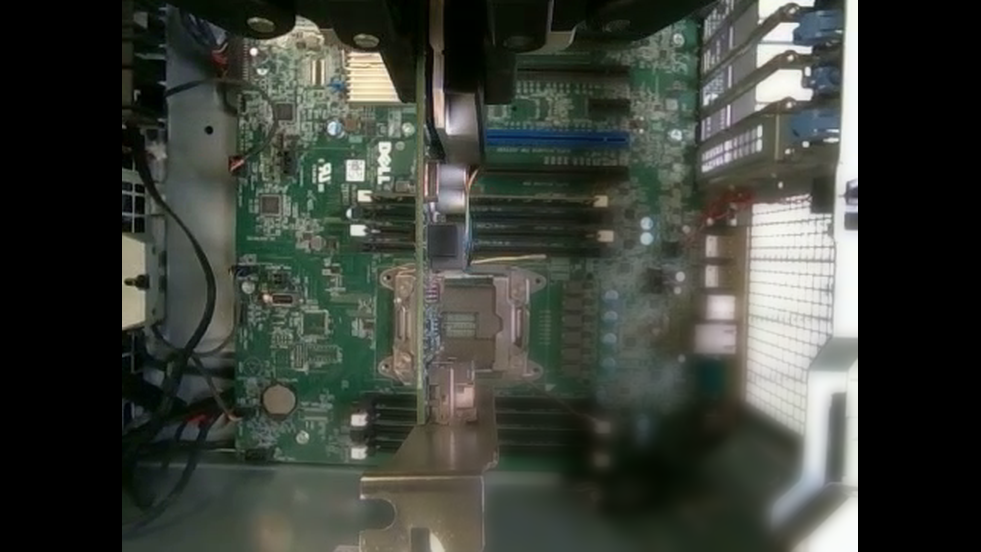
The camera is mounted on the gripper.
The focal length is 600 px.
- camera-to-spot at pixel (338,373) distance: 15 in.
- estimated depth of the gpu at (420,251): 6 in.
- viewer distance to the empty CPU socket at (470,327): 15 in.
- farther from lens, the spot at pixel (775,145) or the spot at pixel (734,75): The spot at pixel (734,75).
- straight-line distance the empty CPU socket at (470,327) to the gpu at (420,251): 9 in.
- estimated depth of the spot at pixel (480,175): 15 in.
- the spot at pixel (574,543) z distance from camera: 11 in.
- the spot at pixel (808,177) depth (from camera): 10 in.
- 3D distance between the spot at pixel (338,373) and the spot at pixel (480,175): 6 in.
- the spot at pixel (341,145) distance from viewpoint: 15 in.
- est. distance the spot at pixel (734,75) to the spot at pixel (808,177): 3 in.
